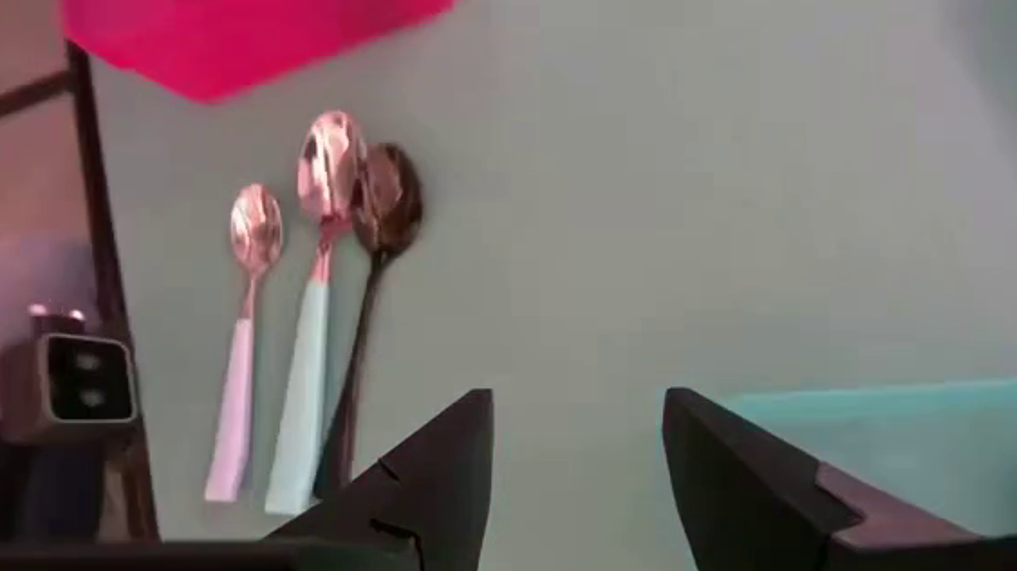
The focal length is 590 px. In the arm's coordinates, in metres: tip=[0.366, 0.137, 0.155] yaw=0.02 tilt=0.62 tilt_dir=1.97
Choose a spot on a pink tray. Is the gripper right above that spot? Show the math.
Pink tray: at (208, 46)
Spot straight below the gripper: (652, 437)
Gap right in the picture ≈ -0.200 m
Gap up in the picture ≈ 0.185 m
Picture right, in the arm's axes = (cos(yaw), sin(yaw)) = (cos(0.02), sin(0.02)) = (1.000, 0.020)
Picture up, in the arm's axes = (-sin(yaw), cos(yaw)) = (-0.020, 1.000)
Move = gap right × picture right + gap up × picture up = -0.200 × (1.000, 0.020) + 0.185 × (-0.020, 1.000) = (-0.204, 0.181) m
New position = tip + move = (0.366, 0.137) + (-0.204, 0.181) = (0.162, 0.318) m
Length of the move = √((-0.204)² + 0.181²) = 0.273 m
Lined up (within 0.02 m)? 0.273 ≥ 0.02, so no
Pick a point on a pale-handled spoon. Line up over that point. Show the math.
Pale-handled spoon: at (333, 154)
Spot straight below the gripper: (652, 437)
Gap right in the picture ≈ -0.147 m
Gap up in the picture ≈ 0.136 m
Picture right, in the arm's axes = (cos(yaw), sin(yaw)) = (cos(0.02), sin(0.02)) = (1.000, 0.020)
Picture up, in the arm's axes = (-sin(yaw), cos(yaw)) = (-0.020, 1.000)
Move = gap right × picture right + gap up × picture up = -0.147 × (1.000, 0.020) + 0.136 × (-0.020, 1.000) = (-0.150, 0.133) m
New position = tip + move = (0.366, 0.137) + (-0.150, 0.133) = (0.216, 0.270) m
Length of the move = √((-0.150)² + 0.133²) = 0.200 m
Lined up before moving (within 0.02 m)? 0.200 ≥ 0.02, so no
